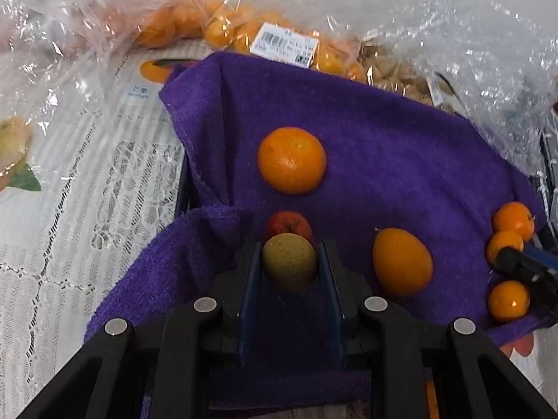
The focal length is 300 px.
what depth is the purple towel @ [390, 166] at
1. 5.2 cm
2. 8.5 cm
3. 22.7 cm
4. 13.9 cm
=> 3.
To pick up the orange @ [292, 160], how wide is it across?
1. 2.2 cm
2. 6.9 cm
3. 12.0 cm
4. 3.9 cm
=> 4.
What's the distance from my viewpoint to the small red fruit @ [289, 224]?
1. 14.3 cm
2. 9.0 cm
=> 1.
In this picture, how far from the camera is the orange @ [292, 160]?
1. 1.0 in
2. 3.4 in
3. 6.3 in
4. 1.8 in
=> 3.
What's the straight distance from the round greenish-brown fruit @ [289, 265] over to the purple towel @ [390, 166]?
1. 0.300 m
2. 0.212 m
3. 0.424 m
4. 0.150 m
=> 4.
